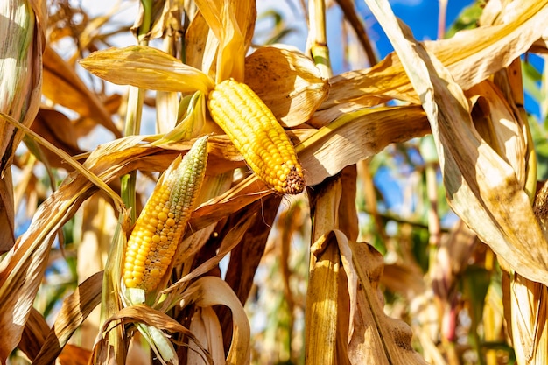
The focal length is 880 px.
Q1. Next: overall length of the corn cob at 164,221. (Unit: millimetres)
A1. 157 mm.

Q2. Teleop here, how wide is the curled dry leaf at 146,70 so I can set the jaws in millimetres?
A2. 43 mm.

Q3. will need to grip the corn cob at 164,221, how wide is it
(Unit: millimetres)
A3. 43 mm.

